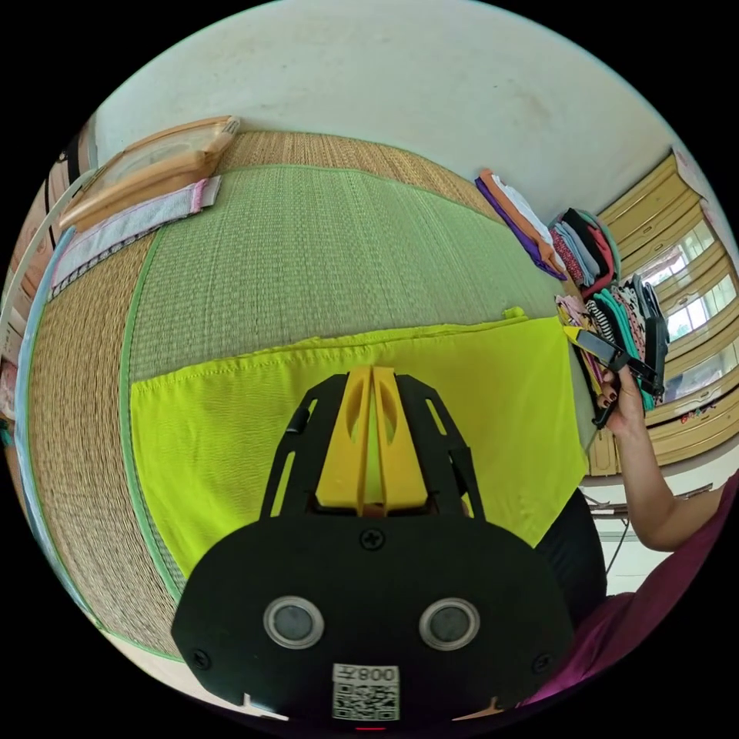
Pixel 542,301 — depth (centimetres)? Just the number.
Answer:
64
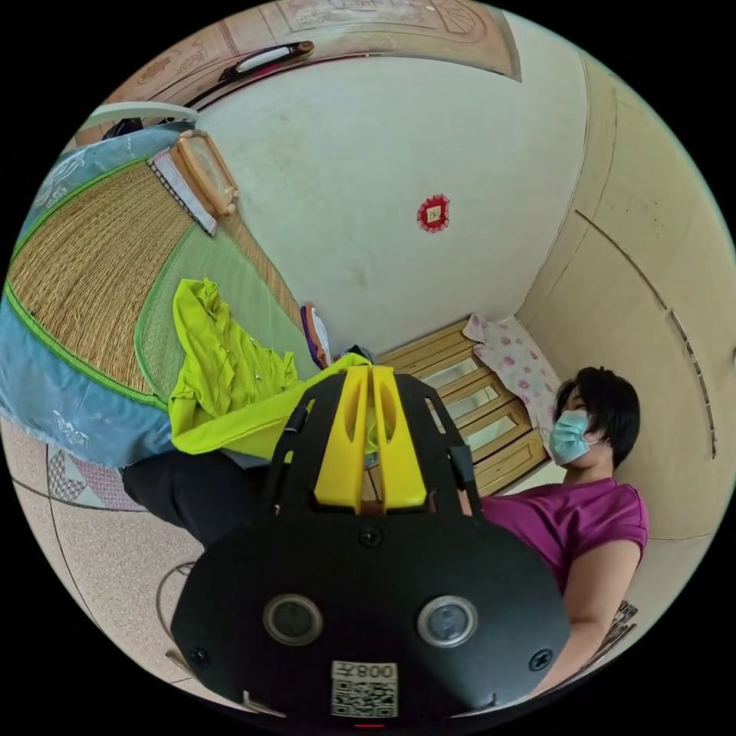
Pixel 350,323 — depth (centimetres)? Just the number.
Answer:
246
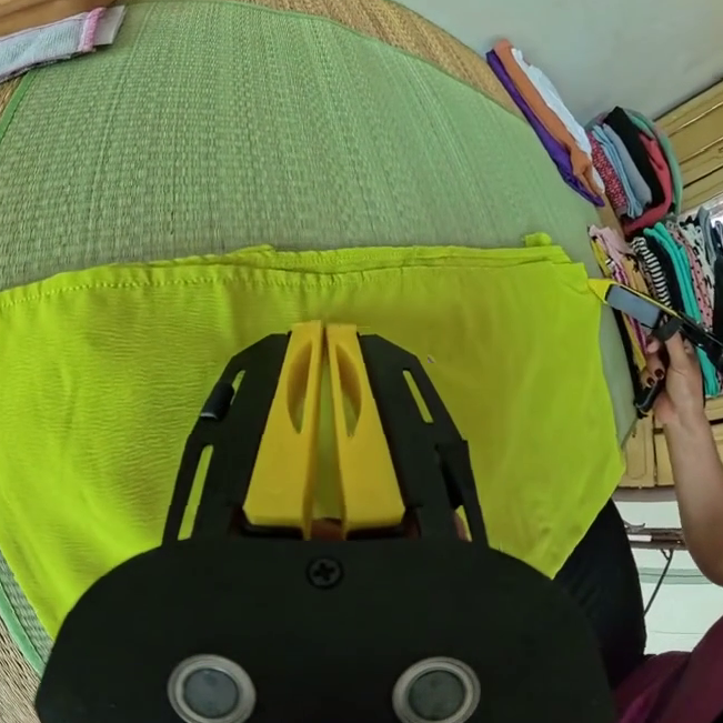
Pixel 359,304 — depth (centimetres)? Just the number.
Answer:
27
